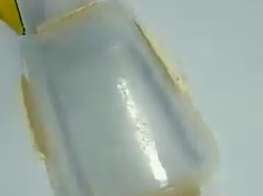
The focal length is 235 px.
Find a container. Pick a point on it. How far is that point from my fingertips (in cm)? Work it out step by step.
Where the fingertips would meet: at (143, 185), depth ≈ 12.8 cm
Container: at (111, 118), depth ≈ 23.0 cm
Forward = object depth − fingertip depth = 23.0 − 12.8 = 10.2 cm
Right of the fingertips ≈ -2.4 cm
Down from the fingertips ≈ -2.7 cm
Straight-line distance = √(forward² + right² + down²) = √(10.2² + (-2.4)² + (-2.7)²) = 10.8 cm
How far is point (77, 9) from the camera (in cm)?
30.6
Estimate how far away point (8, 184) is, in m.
0.217
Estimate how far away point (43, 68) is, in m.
0.273
